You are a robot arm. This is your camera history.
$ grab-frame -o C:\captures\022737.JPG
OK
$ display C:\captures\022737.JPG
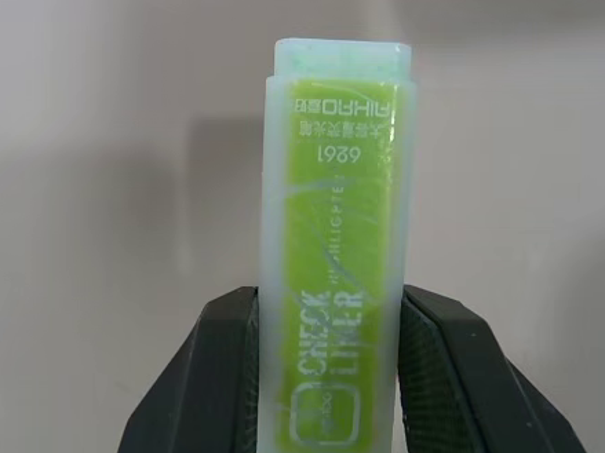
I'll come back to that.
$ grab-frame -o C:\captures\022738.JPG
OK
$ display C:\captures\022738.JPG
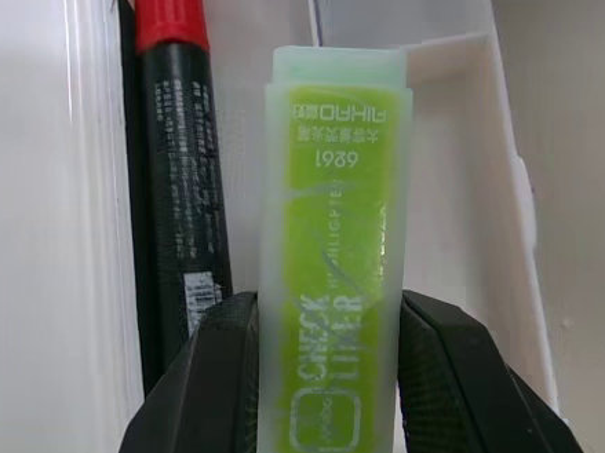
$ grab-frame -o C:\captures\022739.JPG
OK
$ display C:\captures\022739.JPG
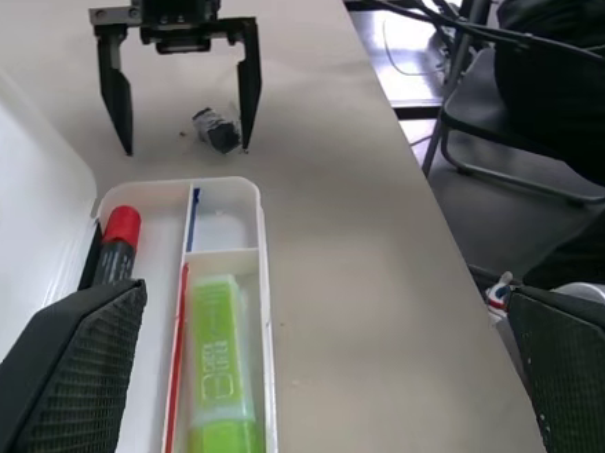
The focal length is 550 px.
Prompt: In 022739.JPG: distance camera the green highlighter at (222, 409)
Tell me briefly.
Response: The depth is 19.6 cm.

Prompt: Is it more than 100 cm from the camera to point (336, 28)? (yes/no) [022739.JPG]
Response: No.

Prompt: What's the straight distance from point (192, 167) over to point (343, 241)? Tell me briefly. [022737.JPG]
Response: Around 6.6 cm, point to point.

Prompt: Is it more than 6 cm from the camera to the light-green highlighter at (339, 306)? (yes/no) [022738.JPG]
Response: Yes.

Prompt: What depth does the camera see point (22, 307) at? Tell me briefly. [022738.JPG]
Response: Somewhere near 11.3 cm.

